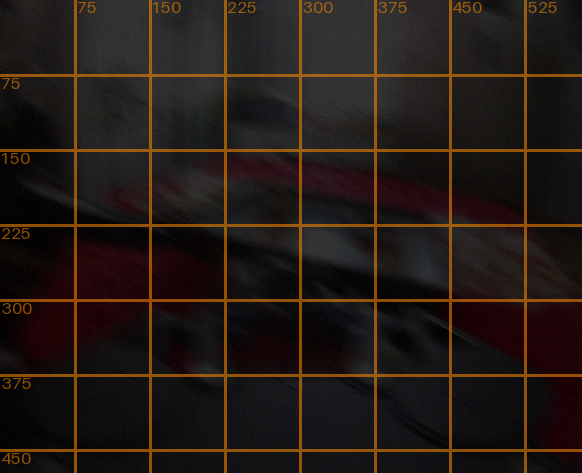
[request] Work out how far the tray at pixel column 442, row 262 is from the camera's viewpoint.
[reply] 27.8 cm
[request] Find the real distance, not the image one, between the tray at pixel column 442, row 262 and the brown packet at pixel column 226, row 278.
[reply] 23.9 cm
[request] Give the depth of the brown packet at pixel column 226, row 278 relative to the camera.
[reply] 24.7 cm
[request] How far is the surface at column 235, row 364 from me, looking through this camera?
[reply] 19.0 cm
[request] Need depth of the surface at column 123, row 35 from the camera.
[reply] 266.8 cm
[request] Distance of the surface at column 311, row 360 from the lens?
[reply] 19.8 cm
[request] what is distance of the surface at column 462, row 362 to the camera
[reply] 5.3 cm
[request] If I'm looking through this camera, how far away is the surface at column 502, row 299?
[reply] 25.6 cm
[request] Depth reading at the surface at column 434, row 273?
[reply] 29.1 cm
